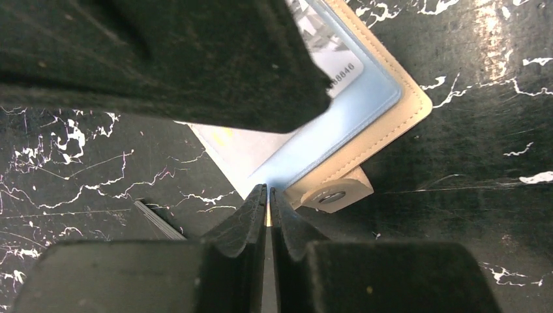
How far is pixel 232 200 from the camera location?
17.2 centimetres

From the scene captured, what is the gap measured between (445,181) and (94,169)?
0.792ft

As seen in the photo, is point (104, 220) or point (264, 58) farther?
point (104, 220)

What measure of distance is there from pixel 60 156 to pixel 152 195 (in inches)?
4.30

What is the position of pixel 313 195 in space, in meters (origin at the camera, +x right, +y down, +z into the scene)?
(0.020, 0.017, 0.131)

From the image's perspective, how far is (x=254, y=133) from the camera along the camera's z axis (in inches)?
5.74

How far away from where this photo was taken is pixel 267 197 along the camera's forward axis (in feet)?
0.47

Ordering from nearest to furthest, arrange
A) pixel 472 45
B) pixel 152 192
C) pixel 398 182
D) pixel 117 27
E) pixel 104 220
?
pixel 117 27
pixel 472 45
pixel 398 182
pixel 152 192
pixel 104 220

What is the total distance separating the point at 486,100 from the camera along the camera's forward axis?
108 millimetres

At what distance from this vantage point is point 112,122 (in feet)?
0.67

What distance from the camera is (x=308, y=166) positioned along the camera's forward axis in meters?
0.14

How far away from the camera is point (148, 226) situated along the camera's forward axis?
0.676ft

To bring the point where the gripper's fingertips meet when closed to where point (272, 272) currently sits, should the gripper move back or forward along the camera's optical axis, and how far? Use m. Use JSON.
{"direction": "forward", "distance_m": 0.022}

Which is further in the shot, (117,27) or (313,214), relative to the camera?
(313,214)

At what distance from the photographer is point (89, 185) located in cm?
23.3

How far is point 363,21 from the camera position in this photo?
0.12 m

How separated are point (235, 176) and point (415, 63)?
104mm

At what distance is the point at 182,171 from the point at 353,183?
112 millimetres

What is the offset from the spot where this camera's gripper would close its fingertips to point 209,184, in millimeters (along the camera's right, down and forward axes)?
(-37, -2, 28)

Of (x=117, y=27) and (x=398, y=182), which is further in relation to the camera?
(x=398, y=182)

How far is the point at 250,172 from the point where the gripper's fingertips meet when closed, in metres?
0.01

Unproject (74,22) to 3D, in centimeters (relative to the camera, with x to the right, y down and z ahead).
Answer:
(-2.8, -1.9, 3.9)

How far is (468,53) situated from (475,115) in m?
0.02

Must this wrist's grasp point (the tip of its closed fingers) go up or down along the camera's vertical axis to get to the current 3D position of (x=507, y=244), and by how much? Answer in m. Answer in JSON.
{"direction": "down", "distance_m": 0.018}

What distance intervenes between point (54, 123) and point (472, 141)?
29.2 cm

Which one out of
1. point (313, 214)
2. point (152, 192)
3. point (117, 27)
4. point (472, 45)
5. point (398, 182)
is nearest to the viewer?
point (117, 27)

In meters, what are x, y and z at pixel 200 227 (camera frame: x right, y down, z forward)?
(-0.047, 0.046, 0.188)
